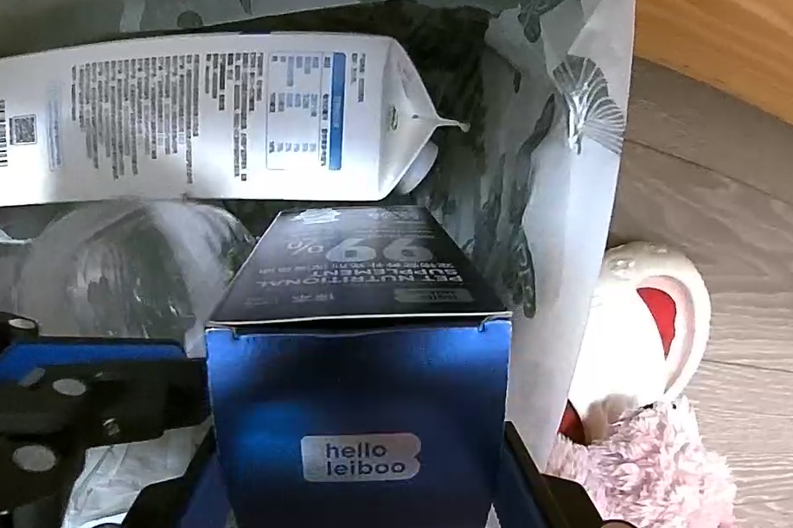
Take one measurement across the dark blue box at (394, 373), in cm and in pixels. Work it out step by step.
True size: about 5.8 cm
Endpoints: (208, 378), (506, 370)
Size in pixels = sqrt((506 - 208)^2 + (378 - 370)^2) = 298 px
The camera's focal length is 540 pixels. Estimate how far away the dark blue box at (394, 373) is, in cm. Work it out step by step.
Distance from the camera = focal length * true size / size in pixels = 540 * 5.8 / 298 = 10.5 cm
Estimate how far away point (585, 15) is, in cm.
11.0
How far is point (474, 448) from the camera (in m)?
0.106
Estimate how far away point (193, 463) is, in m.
0.099
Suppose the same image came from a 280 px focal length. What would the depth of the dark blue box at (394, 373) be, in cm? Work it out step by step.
Distance from the camera = focal length * true size / size in pixels = 280 * 5.8 / 298 = 5.4 cm
